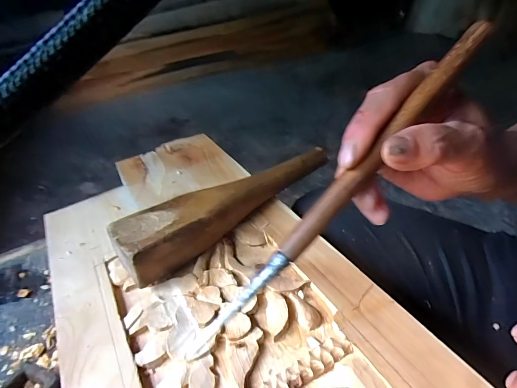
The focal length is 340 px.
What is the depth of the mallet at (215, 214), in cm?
38.3
